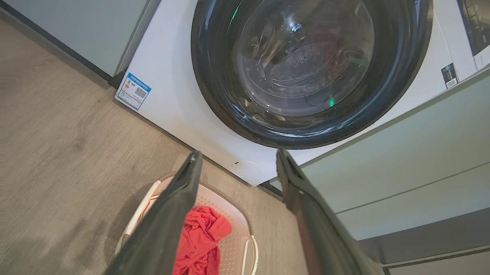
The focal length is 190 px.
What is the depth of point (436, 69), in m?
0.398
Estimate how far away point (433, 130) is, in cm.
52.7
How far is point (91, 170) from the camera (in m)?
0.447
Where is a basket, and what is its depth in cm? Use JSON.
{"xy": [234, 243], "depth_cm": 49.8}
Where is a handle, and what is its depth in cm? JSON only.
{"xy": [250, 237], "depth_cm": 48.0}
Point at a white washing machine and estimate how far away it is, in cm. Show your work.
Position in the image: (261, 75)
Edge pixels: (116, 92), (441, 92)
Size in pixels = 441 - 116 = 325 px
Physical size ≈ 86.2 cm
Distance from the camera = focal length · physical size / size in pixels = 190 · 86.2 / 325 = 50.4 cm
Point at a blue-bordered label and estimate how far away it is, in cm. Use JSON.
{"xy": [133, 93], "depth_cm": 53.2}
